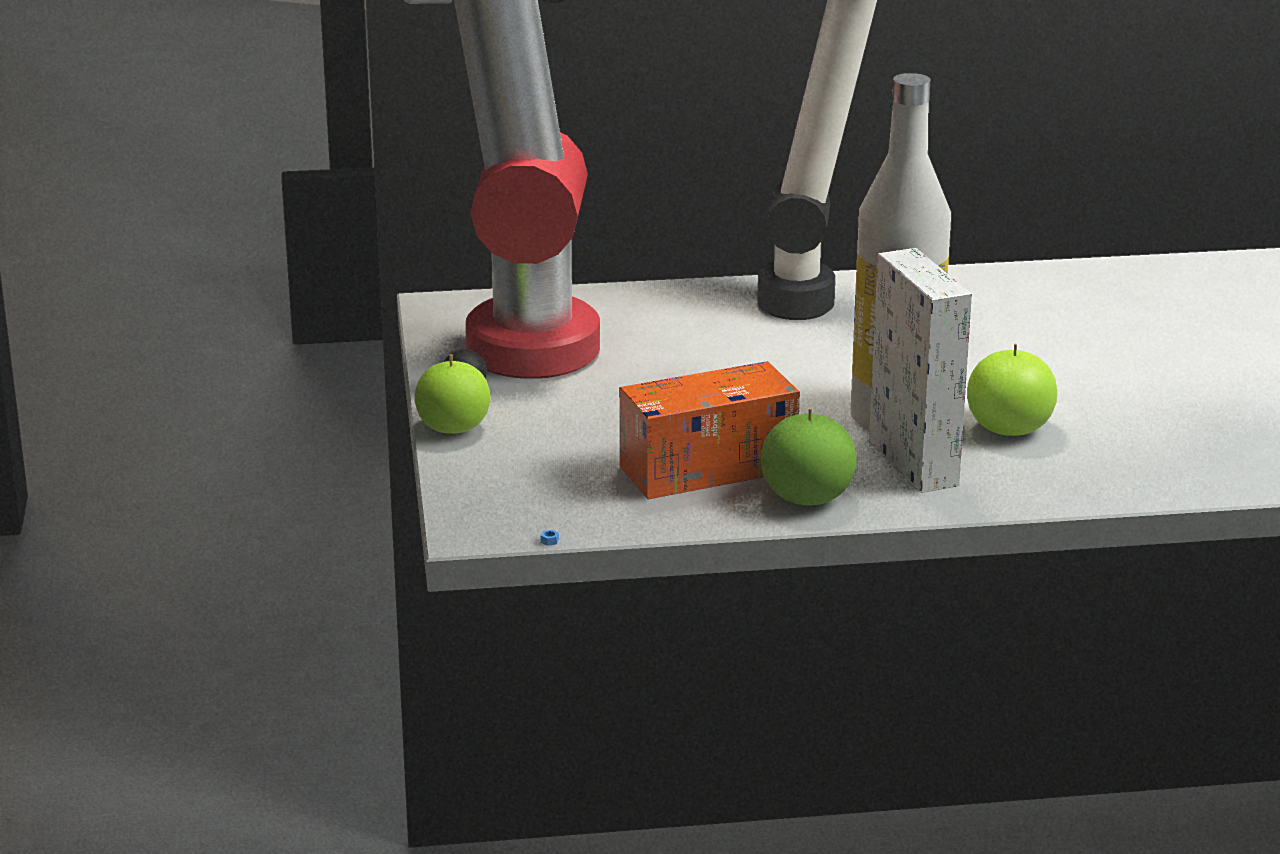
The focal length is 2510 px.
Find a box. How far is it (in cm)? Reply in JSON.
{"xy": [701, 427], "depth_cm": 200.9}
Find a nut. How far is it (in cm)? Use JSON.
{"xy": [549, 537], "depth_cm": 195.1}
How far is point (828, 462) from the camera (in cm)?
197.1
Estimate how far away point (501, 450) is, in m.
2.10
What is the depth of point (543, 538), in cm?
195.3
